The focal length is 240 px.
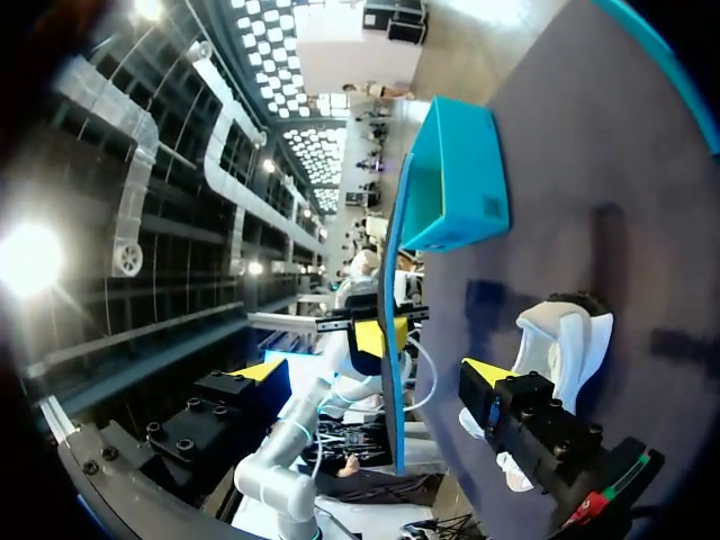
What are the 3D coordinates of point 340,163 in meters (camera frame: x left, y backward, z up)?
(1.171, -7.099, 3.708)

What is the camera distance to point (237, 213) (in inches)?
236.08

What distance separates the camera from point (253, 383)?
0.247 ft

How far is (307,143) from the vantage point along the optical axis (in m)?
6.782

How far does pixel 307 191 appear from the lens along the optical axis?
7.631 metres

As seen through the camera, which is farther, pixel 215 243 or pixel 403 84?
pixel 215 243

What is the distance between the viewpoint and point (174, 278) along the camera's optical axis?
409.8 centimetres

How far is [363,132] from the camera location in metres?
6.539

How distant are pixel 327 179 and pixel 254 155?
262.4 centimetres

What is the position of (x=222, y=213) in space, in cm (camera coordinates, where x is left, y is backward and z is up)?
(428.2, -542.9, 176.9)

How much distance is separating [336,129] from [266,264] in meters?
5.074

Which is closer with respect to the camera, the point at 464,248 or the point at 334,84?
the point at 464,248

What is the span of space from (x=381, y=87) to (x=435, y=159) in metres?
5.620

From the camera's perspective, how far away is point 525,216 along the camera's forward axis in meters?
0.345

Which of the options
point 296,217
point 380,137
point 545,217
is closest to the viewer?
point 545,217

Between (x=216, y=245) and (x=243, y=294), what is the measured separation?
1974 mm

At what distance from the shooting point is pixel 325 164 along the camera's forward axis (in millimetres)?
7174

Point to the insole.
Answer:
(388, 372)
